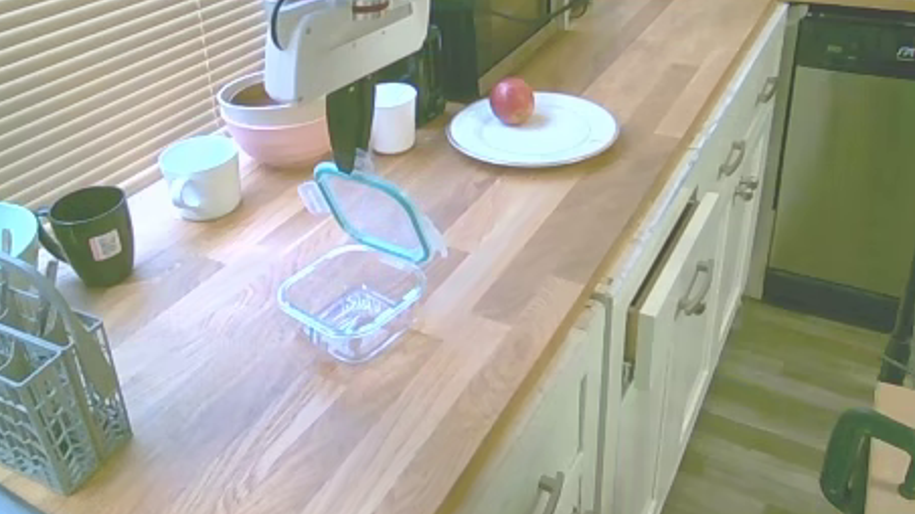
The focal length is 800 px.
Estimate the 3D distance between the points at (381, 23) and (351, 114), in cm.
8.7
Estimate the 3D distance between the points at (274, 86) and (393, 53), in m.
0.140
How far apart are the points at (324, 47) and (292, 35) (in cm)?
3.7
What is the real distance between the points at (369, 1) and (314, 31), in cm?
6.4
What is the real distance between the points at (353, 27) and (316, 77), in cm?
6.0
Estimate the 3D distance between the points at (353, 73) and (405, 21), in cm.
8.5
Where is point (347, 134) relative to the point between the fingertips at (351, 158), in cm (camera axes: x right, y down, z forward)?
-0.1, -2.3, -2.9
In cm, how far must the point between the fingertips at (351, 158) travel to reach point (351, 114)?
6.0
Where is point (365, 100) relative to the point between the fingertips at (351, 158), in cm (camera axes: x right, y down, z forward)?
1.6, -5.5, -3.1
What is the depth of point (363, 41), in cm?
70.1
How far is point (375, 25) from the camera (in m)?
0.715
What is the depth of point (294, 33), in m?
0.628
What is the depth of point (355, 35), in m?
0.689
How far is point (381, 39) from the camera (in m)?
0.725
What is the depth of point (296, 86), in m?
0.642
